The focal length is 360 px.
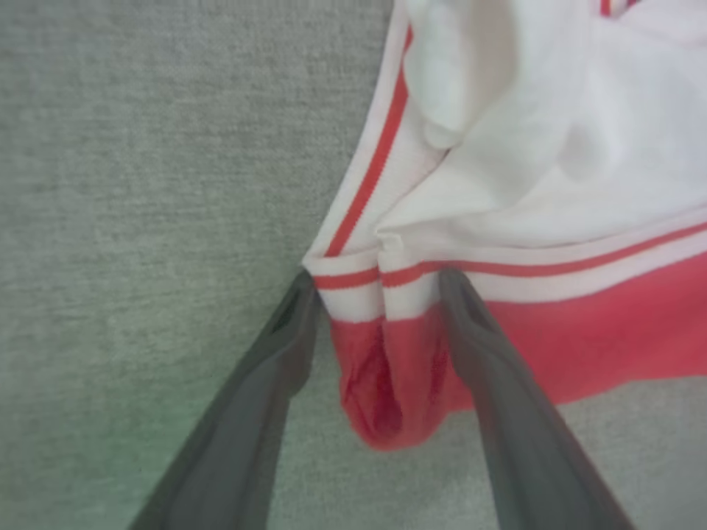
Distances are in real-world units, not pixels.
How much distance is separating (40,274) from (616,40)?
0.486 feet

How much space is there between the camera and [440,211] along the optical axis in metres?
0.087

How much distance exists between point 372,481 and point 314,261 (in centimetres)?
6.8

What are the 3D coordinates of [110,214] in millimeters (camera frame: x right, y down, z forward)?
(-56, -12, 89)

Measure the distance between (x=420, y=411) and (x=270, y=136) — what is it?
0.272 ft

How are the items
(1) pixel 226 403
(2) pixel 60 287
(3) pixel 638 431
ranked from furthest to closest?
(3) pixel 638 431
(2) pixel 60 287
(1) pixel 226 403

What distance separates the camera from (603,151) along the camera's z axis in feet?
0.254

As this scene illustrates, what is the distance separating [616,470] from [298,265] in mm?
135

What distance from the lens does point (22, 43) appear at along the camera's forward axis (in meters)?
0.084

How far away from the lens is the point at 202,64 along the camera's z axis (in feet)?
0.283

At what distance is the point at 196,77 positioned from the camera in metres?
0.087

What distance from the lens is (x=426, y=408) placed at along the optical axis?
10.1cm

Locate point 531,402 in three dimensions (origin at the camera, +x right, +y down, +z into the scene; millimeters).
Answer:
(31, 24, 61)

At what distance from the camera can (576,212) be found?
87mm

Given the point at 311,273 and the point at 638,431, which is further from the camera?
the point at 638,431

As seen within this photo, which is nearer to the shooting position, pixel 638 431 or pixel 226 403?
pixel 226 403

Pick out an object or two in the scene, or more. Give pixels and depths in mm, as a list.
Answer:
- shirt (703, 295): 101 mm

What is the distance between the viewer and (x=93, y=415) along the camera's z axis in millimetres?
96
